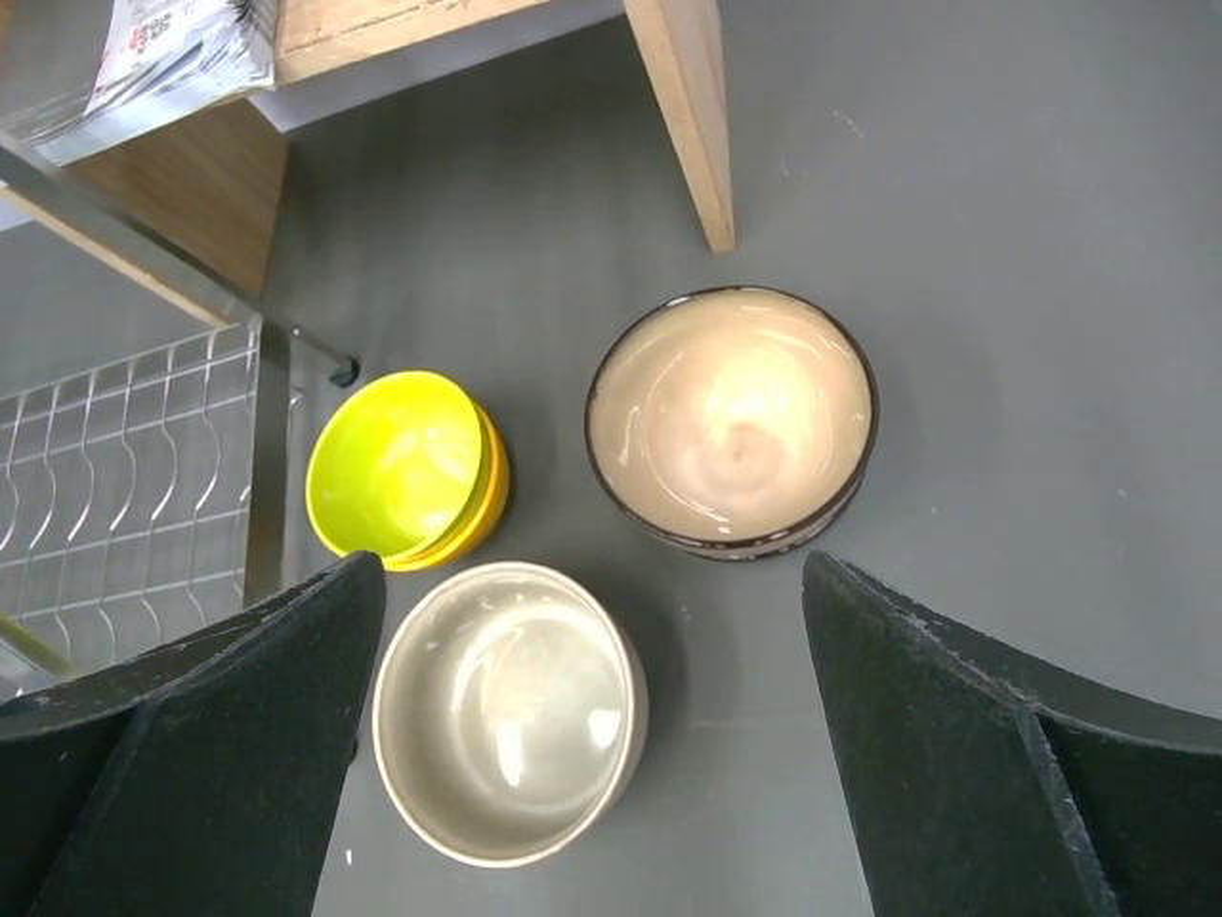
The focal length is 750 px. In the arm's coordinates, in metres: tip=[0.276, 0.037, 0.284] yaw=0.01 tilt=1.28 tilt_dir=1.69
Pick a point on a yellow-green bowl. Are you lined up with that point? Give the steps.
Yellow-green bowl: pixel (392, 478)
Where the gripper would land if lowered vertically: (770, 693)
Gap right in the picture ≈ -0.214 m
Gap up in the picture ≈ 0.128 m
Picture right, in the arm's axes = (cos(yaw), sin(yaw)) = (cos(0.01), sin(0.01)) = (1.000, 0.010)
Picture up, in the arm's axes = (-sin(yaw), cos(yaw)) = (-0.010, 1.000)
Move = gap right × picture right + gap up × picture up = -0.214 × (1.000, 0.010) + 0.128 × (-0.010, 1.000) = (-0.215, 0.126) m
Goal = tip + move = (0.276, 0.037) + (-0.215, 0.126) = (0.061, 0.163) m
Length of the move = √((-0.215)² + 0.126²) = 0.249 m
Lined up (within 0.02 m)? 0.249 ≥ 0.02, so no
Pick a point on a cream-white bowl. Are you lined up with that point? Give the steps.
Cream-white bowl: pixel (510, 702)
Where the gripper would land if lowered vertically: (770, 693)
Gap right in the picture ≈ -0.146 m
Gap up in the picture ≈ -0.002 m
Picture right, in the arm's axes = (cos(yaw), sin(yaw)) = (cos(0.01), sin(0.01)) = (1.000, 0.010)
Picture up, in the arm's axes = (-sin(yaw), cos(yaw)) = (-0.010, 1.000)
Move = gap right × picture right + gap up × picture up = -0.146 × (1.000, 0.010) + (-0.002) × (-0.010, 1.000) = (-0.146, -0.003) m
Goal = tip + move = (0.276, 0.037) + (-0.146, -0.003) = (0.130, 0.034) m
Length of the move = √((-0.146)² + (-0.003)²) = 0.146 m
Lined up (within 0.02 m)? 0.146 ≥ 0.02, so no
